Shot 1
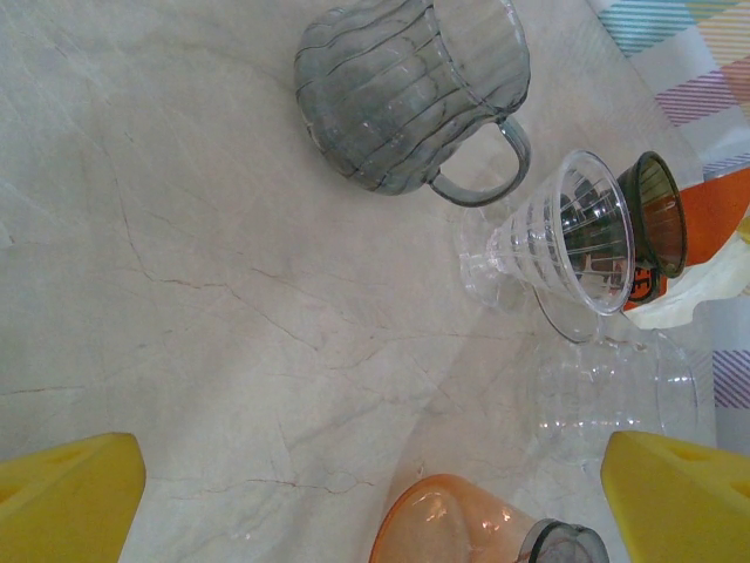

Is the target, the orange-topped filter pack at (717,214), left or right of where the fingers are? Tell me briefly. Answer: Right, as far as I can tell.
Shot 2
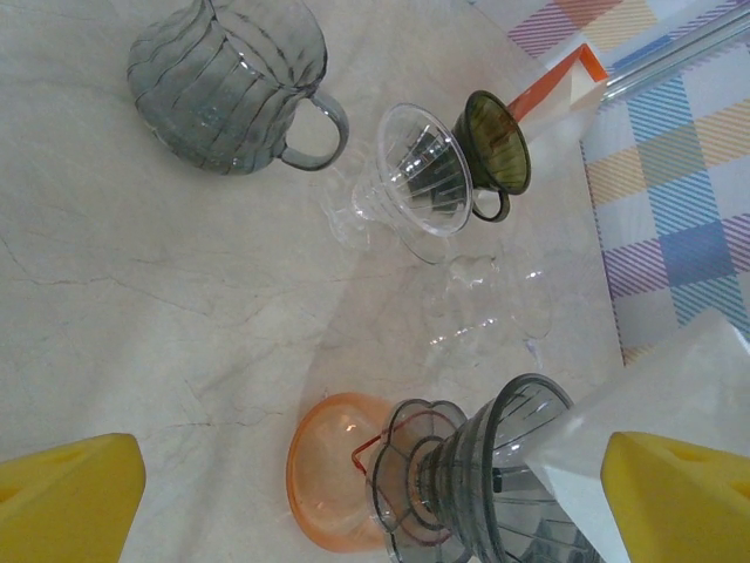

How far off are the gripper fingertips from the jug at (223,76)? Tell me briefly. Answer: approx 23.2 centimetres
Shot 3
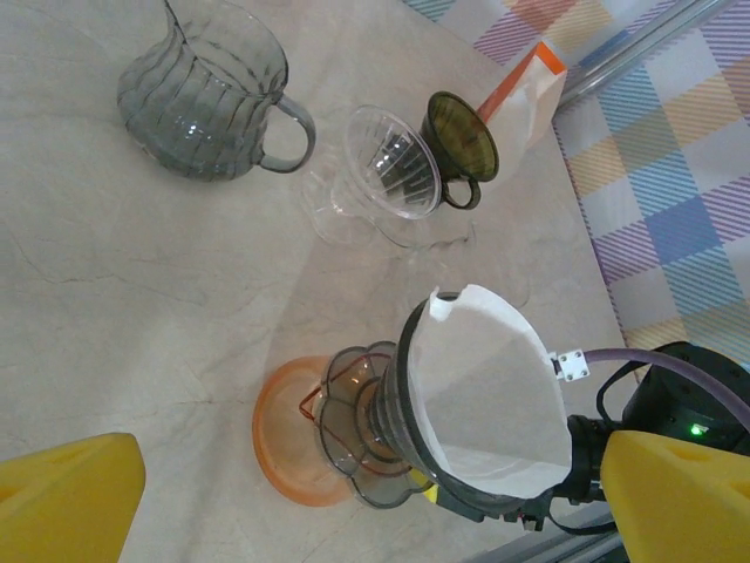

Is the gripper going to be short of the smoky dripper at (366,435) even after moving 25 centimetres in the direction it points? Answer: no
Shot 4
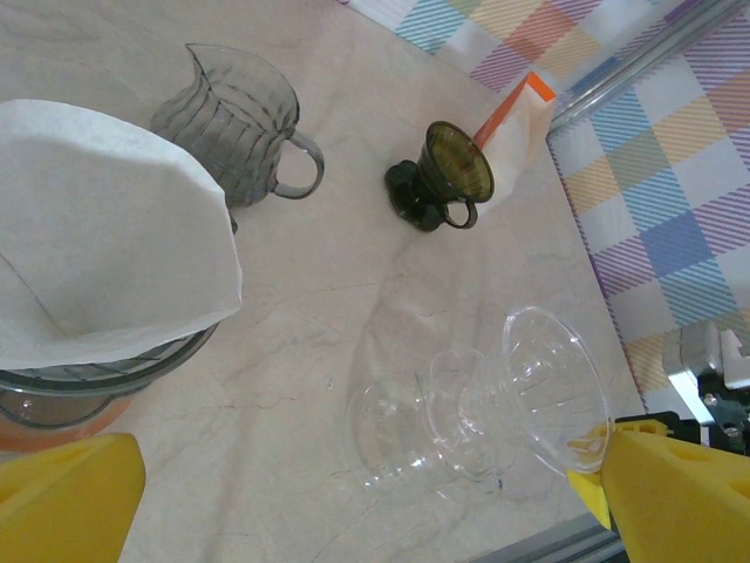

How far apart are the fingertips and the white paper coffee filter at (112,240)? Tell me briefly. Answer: 15.3 centimetres, roughly.
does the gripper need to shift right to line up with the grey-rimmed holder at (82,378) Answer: no
